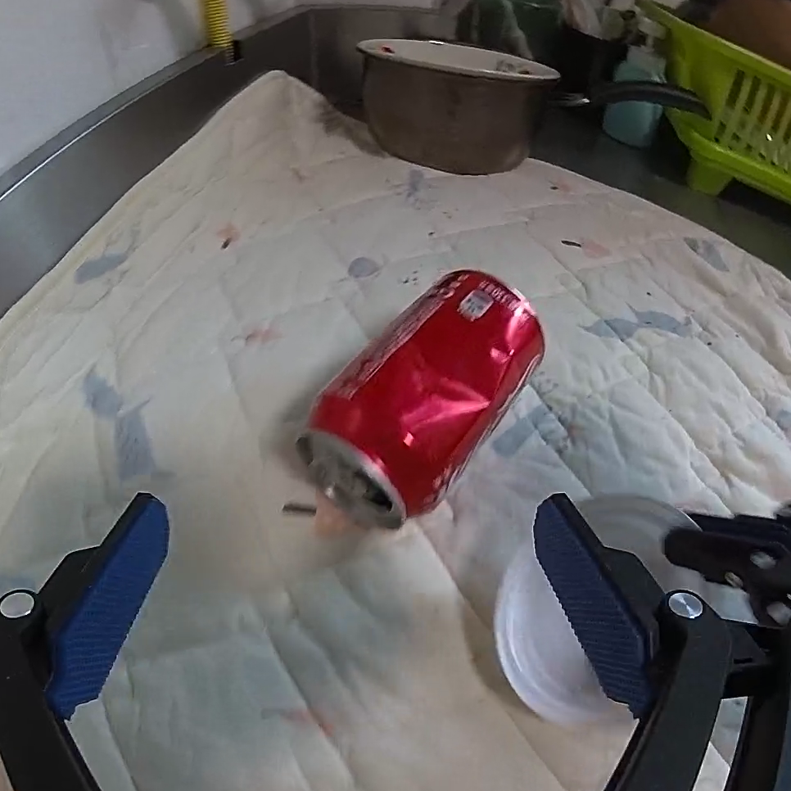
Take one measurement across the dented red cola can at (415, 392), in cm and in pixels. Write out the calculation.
True size ≈ 5.9 cm
Opposite edges: (361, 351), (483, 443)
Size in the image = √((483 − 361)² + (443 − 351)²) = 153 px
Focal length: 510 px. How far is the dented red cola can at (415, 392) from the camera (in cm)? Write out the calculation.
Depth = focal length × true size ÷ size in the image = 510 × 5.9 ÷ 153 = 19.7 cm
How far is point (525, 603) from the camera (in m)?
0.166
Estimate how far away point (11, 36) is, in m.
0.184
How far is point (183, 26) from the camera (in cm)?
32.3
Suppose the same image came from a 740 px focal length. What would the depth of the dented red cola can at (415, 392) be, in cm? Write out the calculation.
Depth = focal length × true size ÷ size in the image = 740 × 5.9 ÷ 153 = 28.5 cm
